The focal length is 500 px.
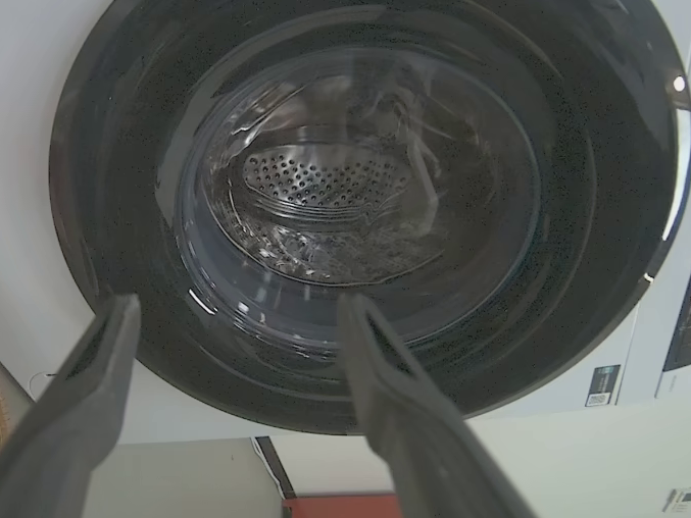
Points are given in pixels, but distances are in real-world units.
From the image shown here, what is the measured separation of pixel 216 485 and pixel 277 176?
3.241 feet

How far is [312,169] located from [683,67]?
26.4 centimetres

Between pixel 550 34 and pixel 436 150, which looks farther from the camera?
pixel 436 150

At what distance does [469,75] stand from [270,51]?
0.466 ft

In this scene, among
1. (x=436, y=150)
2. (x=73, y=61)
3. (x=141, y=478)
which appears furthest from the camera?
(x=141, y=478)

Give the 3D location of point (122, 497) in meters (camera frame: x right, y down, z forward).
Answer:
(-0.374, 0.408, 0.803)

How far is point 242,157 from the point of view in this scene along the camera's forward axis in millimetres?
415

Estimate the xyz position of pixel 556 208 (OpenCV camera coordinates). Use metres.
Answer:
(0.161, -0.040, 0.423)

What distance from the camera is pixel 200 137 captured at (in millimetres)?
379

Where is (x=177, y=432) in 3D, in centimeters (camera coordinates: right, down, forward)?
(-21.7, 22.6, 62.5)

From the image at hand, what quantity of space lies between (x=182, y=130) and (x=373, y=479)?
4.706 feet

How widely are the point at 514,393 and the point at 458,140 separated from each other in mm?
246

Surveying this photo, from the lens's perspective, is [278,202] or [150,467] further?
[150,467]

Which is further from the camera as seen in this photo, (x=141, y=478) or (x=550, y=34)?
(x=141, y=478)

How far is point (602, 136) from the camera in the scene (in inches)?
14.98

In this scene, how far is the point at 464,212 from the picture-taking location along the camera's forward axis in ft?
1.520

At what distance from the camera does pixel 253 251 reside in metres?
0.480

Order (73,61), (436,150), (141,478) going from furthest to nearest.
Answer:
(141,478)
(436,150)
(73,61)

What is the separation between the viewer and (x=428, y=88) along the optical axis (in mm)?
385

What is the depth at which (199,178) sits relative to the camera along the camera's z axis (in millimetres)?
408

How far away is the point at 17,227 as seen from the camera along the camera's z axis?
16.67 inches

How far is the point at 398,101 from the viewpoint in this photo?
39.8 centimetres

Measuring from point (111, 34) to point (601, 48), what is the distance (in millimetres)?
319
